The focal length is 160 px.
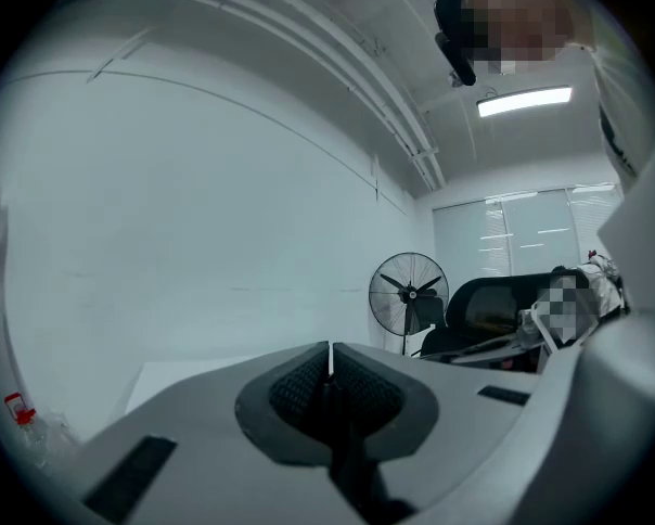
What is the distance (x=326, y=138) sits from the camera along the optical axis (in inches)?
50.39

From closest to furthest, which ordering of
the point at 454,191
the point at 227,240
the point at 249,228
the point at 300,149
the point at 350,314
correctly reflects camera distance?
the point at 227,240 < the point at 249,228 < the point at 300,149 < the point at 350,314 < the point at 454,191

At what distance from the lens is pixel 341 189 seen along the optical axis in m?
1.346

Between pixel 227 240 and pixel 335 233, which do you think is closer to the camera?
pixel 227 240

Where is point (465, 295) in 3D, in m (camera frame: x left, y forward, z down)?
(-0.378, 0.365, 0.093)

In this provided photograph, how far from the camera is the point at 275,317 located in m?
0.884

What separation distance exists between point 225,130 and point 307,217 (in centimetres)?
75.6

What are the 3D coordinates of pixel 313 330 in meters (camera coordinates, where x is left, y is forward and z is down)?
(0.092, 1.055, 0.458)

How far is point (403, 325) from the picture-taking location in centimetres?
153.3

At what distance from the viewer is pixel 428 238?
2483 mm

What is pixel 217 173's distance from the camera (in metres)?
0.698

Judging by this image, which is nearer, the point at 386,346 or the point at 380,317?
the point at 380,317

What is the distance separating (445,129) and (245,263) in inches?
144.73

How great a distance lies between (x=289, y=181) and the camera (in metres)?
0.997

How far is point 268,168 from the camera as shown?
0.898m

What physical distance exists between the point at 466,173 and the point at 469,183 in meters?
0.224

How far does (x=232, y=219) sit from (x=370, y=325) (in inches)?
57.23

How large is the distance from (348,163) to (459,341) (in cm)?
164.8

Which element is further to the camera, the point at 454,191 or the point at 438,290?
the point at 454,191

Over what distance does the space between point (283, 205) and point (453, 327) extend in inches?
39.86

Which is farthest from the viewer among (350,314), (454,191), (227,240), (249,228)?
(454,191)

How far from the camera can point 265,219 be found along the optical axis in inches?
34.67

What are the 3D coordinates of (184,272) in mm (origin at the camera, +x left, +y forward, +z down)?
(636, 596, 49)
